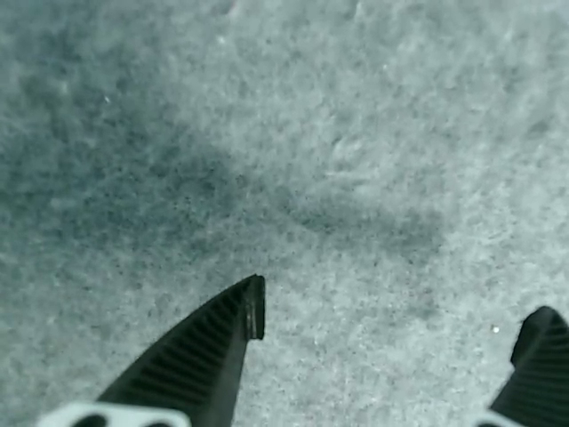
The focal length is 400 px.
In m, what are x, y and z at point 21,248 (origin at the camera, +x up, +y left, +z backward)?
(-0.012, 0.095, -0.140)

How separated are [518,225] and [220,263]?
103mm

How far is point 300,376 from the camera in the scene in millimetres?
149

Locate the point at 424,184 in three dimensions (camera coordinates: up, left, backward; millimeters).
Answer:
(10, -43, -133)

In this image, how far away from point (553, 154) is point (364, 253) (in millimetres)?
69

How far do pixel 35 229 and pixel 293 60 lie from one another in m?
0.104

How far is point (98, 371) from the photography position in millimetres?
148

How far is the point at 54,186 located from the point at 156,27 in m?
0.062

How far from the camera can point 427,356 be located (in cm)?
14.8

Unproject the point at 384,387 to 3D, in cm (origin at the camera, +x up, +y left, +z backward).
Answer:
(-6.5, -3.3, -15.0)

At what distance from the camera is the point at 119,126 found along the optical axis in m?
0.130

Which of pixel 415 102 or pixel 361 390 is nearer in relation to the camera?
pixel 415 102

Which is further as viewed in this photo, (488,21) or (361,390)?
(361,390)

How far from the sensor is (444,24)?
0.124 meters

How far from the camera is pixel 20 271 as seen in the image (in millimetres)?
142

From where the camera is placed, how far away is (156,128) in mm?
130

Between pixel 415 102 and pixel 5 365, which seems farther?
pixel 5 365

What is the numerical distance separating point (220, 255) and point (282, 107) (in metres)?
0.055

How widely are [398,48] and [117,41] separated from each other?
8.7 cm

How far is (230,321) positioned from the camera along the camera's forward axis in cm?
10.4

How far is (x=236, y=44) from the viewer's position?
125 mm
